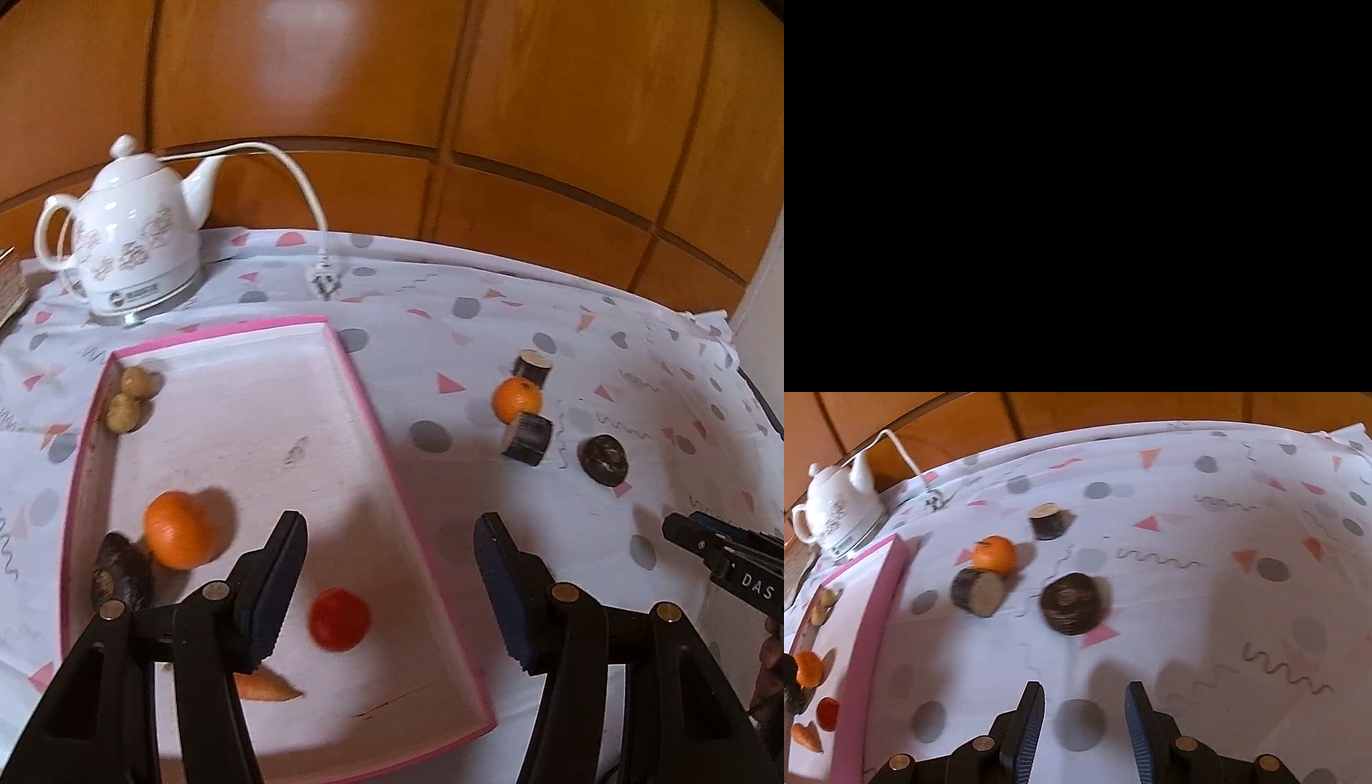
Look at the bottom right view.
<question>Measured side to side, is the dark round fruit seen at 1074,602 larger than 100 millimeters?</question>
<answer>No</answer>
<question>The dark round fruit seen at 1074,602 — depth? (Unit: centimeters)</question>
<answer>18.1 centimeters</answer>
